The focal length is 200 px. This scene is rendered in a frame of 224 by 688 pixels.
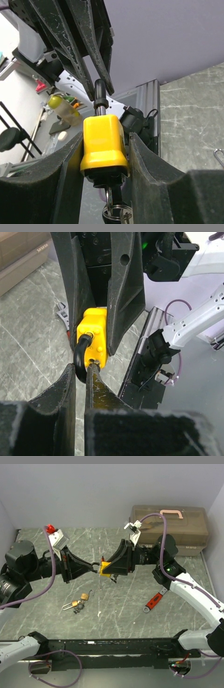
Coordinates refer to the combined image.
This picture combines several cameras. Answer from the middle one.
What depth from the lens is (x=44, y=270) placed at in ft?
2.524

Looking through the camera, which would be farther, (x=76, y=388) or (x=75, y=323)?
(x=75, y=323)

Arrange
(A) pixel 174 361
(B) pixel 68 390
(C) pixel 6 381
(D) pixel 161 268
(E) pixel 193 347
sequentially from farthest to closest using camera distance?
1. (E) pixel 193 347
2. (A) pixel 174 361
3. (C) pixel 6 381
4. (D) pixel 161 268
5. (B) pixel 68 390

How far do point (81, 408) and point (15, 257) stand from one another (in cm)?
65.2

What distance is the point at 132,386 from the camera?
0.627 metres

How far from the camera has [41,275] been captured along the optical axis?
751 mm

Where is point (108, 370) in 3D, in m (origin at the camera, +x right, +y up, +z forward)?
(-0.014, -0.084, 0.630)

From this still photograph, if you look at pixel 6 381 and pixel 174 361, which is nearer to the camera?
pixel 6 381

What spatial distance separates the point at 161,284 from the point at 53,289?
0.412m

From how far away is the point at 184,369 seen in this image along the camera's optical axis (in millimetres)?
750

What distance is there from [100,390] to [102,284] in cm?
15.5

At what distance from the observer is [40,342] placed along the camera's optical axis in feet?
1.963

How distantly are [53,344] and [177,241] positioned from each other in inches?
17.40

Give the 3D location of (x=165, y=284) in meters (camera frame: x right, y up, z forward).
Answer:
(0.203, 0.225, 0.793)

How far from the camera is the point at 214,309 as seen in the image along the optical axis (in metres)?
0.472

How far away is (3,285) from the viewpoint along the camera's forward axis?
0.598 metres

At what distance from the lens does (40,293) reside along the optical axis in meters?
0.699

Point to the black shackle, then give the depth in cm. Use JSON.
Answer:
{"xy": [79, 357], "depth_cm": 14.2}
